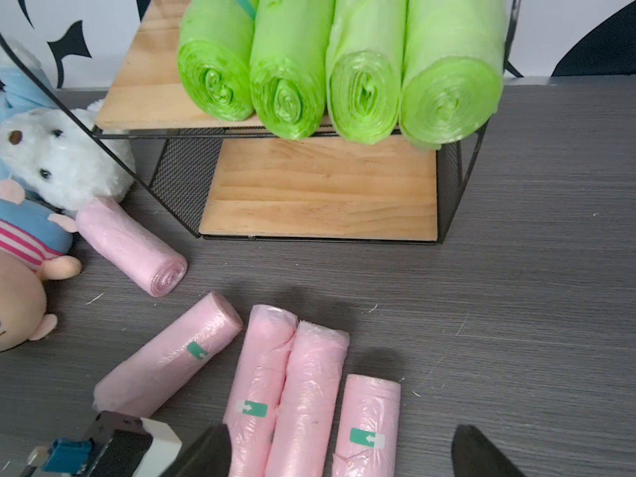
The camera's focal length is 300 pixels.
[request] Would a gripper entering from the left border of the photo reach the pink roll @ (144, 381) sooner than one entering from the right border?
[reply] Yes.
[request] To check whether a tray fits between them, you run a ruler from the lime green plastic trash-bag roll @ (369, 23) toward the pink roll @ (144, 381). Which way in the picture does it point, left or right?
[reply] Left.
